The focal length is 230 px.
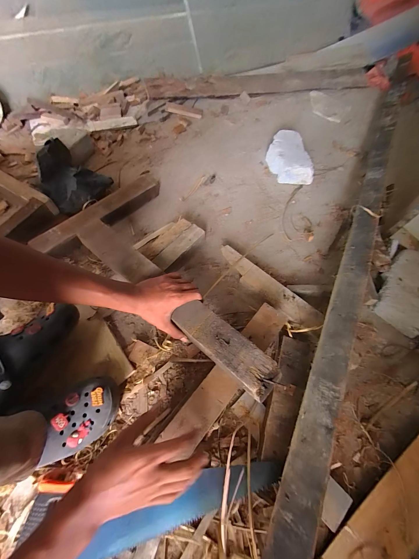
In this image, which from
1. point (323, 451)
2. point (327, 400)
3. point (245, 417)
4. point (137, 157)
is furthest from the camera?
point (137, 157)

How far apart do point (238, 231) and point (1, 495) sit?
0.736 m

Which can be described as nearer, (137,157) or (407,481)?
(407,481)

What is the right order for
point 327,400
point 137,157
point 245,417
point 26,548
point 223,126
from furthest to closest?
1. point 223,126
2. point 137,157
3. point 245,417
4. point 327,400
5. point 26,548

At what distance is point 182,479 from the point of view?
11.74 inches

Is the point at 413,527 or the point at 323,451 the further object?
the point at 413,527

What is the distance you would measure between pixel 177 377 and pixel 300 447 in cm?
25.6

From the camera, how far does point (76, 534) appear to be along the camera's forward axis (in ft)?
0.818

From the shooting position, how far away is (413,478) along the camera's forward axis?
405 mm

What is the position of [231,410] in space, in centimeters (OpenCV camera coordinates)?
(4.5, 26.5, 46.1)

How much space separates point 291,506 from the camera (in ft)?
1.032

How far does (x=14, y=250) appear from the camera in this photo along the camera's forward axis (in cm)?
29.8

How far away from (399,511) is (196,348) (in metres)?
0.443

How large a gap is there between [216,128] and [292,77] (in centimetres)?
52.2

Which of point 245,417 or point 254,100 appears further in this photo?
point 254,100

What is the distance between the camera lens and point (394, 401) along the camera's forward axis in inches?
19.13

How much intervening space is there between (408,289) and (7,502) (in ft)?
2.964

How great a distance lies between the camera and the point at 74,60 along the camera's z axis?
917 mm

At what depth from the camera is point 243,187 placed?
0.774 metres

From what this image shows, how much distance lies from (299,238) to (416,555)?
2.158ft

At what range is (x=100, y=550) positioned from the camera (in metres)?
0.342

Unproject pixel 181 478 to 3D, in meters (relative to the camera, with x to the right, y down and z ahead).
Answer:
(-0.036, 0.259, 0.298)

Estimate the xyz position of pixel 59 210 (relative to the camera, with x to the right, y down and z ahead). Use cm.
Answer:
(-44.6, -20.6, 67.9)
